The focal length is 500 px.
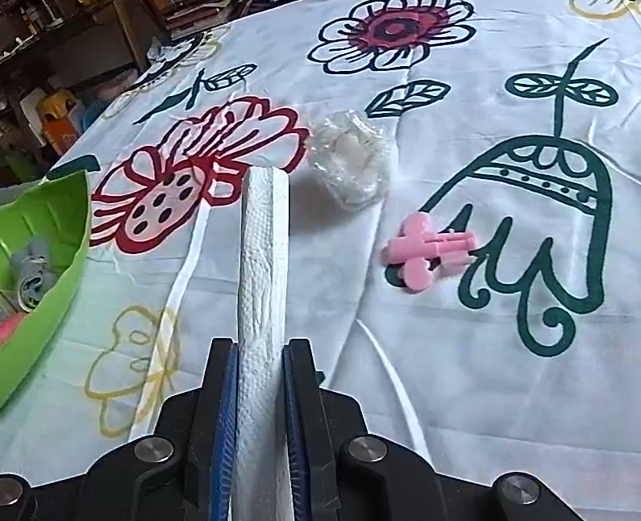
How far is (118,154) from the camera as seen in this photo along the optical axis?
0.403 metres

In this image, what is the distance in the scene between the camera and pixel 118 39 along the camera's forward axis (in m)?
2.288

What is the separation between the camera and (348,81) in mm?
340

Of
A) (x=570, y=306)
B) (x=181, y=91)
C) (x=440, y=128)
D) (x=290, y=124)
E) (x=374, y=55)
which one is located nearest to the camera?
(x=570, y=306)

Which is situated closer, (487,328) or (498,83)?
(487,328)

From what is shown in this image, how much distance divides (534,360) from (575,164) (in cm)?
10.5

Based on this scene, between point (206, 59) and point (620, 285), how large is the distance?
47.0 centimetres

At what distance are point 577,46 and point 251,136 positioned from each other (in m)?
0.235

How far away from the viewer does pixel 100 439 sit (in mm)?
203

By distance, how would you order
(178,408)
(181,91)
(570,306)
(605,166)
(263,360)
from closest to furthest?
(178,408) → (263,360) → (570,306) → (605,166) → (181,91)

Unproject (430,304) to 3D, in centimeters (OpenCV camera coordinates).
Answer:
(4.4, 1.8, 19.6)

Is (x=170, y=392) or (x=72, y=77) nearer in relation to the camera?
(x=170, y=392)

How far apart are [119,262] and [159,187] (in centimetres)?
7.0

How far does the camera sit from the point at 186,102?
431 millimetres

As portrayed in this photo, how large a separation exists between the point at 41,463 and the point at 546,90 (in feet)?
1.105

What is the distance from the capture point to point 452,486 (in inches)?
2.92

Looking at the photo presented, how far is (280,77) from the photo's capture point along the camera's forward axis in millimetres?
389

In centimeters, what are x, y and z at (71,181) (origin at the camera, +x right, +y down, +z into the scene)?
(-17.3, -5.3, 31.2)

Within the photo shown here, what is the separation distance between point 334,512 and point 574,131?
22.7 centimetres

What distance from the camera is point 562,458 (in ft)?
0.447

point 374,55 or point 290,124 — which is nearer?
point 290,124

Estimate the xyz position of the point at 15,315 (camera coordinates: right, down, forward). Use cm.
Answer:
(-17.6, 3.6, 25.0)

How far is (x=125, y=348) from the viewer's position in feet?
0.783
